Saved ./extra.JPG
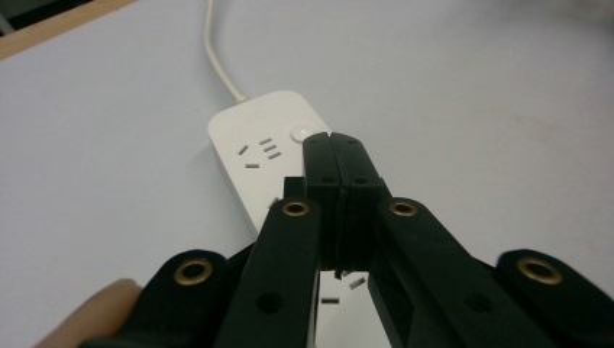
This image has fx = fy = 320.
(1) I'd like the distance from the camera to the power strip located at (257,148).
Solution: 18.9 centimeters.
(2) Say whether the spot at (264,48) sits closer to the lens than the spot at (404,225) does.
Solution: No.
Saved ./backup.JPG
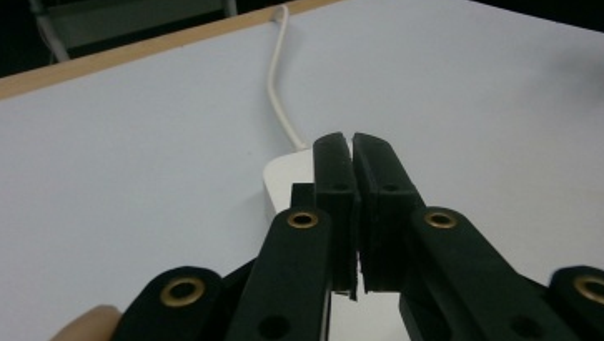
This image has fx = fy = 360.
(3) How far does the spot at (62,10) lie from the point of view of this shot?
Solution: 154.1 centimeters.
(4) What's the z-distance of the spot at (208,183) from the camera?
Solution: 24.8 centimeters.
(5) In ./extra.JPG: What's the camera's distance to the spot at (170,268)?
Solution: 6.1 centimeters.
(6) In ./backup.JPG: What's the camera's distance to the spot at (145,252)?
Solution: 20.6 centimeters.
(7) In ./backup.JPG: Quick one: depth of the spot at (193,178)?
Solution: 25.3 centimeters.
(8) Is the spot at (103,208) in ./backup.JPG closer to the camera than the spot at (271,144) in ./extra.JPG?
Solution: No.
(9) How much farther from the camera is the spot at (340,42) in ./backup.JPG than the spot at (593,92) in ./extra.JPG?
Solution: 18.1 centimeters.
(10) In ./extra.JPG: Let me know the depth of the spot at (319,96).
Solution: 26.0 centimeters.
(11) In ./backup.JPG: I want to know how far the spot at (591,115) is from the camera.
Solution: 29.4 centimeters.
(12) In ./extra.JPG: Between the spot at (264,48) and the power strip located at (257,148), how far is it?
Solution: 16.0 centimeters.
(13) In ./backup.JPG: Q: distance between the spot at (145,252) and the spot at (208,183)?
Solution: 6.1 centimeters.
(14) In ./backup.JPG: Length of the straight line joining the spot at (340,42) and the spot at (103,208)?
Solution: 31.4 centimeters.
